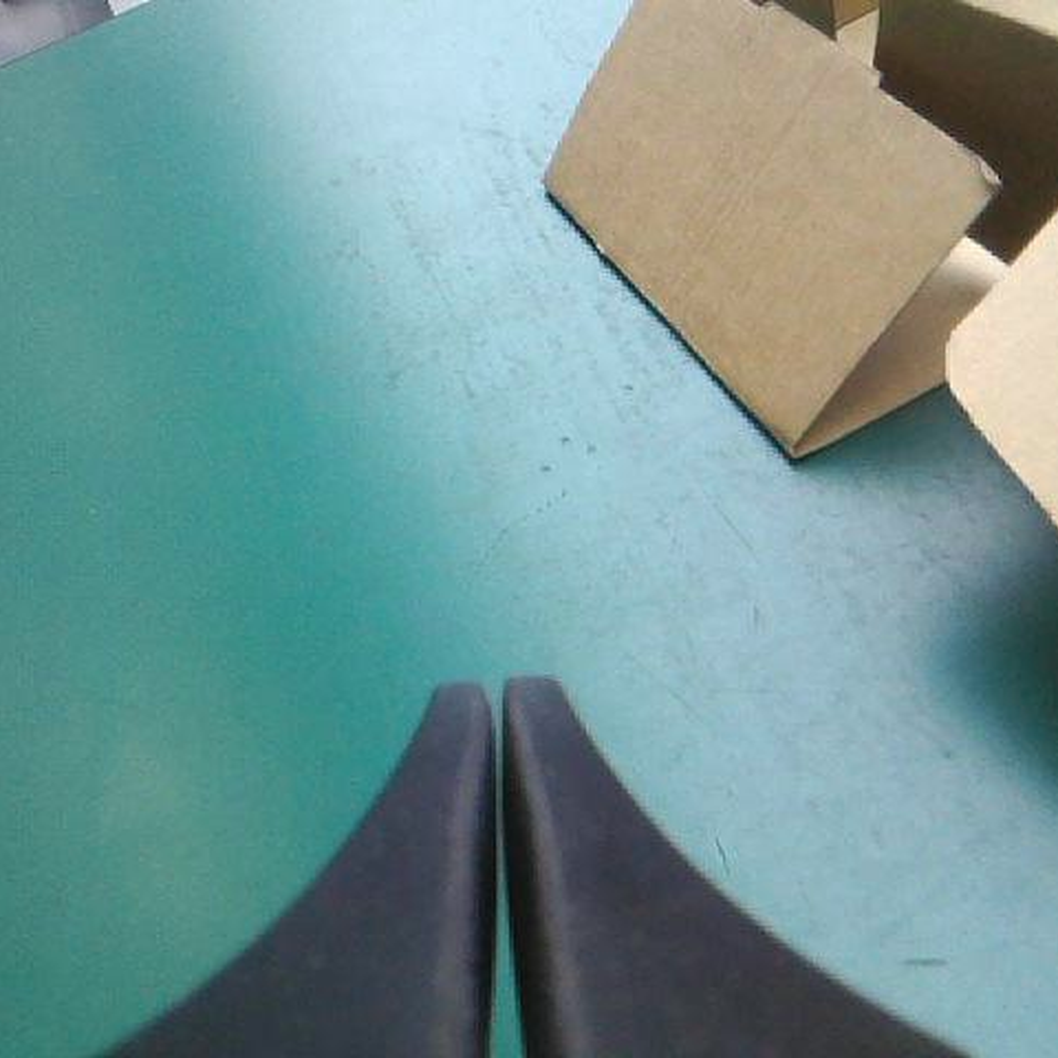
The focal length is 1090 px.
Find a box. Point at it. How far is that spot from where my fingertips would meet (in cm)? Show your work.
Where the fingertips would meet: pixel (498, 760), depth ≈ 12.0 cm
Box: pixel (772, 199), depth ≈ 34.8 cm
Ahead = object depth − fingertip depth = 34.8 − 12.0 = 22.8 cm
Right of the fingertips ≈ 9.0 cm
Down from the fingertips ≈ -11.9 cm
Distance = √(ahead² + right² + down²) = √(22.8² + 9.0² + (-11.9)²) = 27.2 cm
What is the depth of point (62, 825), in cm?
33.7
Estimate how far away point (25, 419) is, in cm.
45.7
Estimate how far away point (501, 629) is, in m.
0.338
